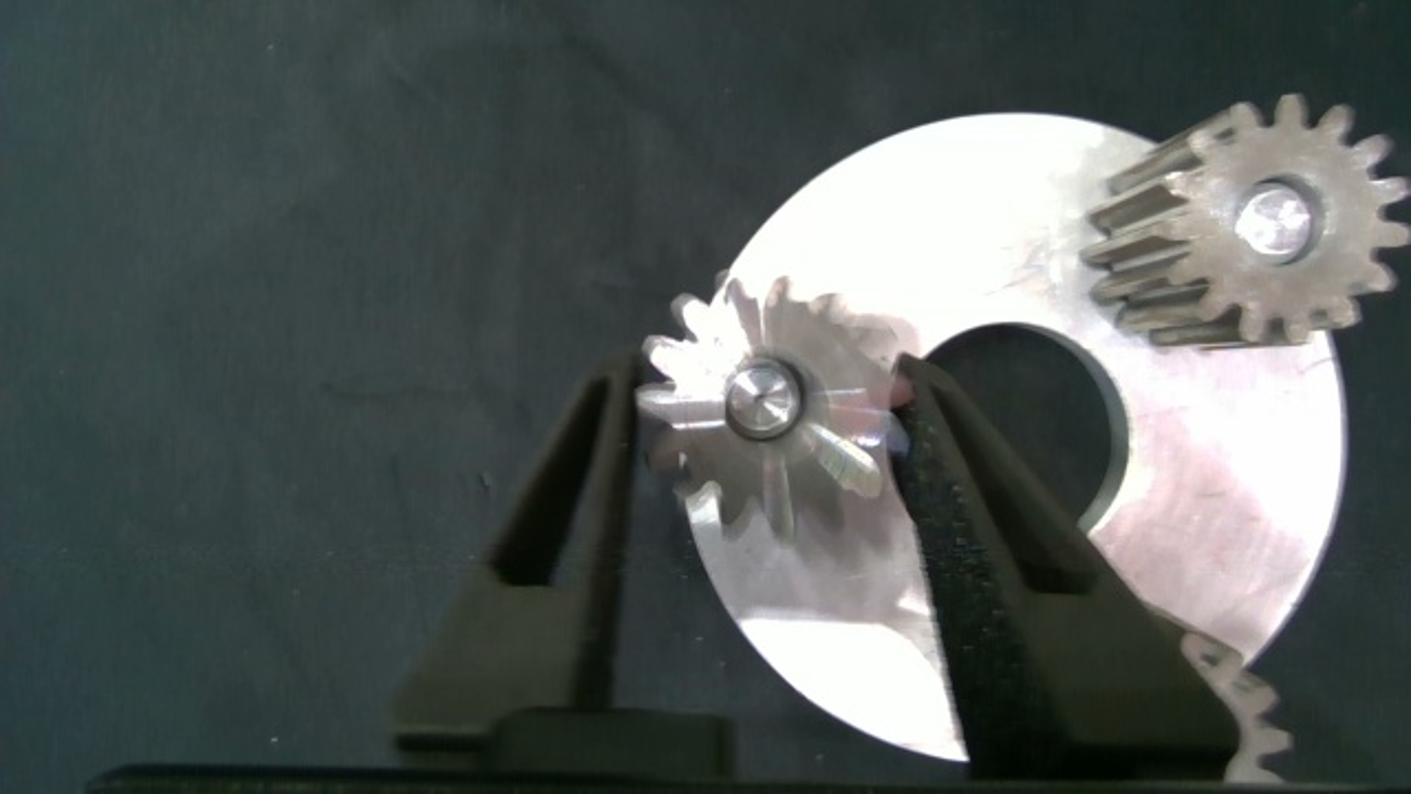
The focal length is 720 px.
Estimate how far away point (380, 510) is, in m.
0.162
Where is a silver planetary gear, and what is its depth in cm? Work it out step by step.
Pixel: (1242, 221)
Endpoints: (1207, 122), (1287, 342)
Apparent span = √((1287 - 1207)² + (342 - 122)²) = 234 px
Physical span ≈ 4.1 cm
Depth = focal length · physical span / apparent span = 720 · 4.1 / 234 = 12.6 cm
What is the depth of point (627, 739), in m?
0.060
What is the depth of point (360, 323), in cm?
16.1
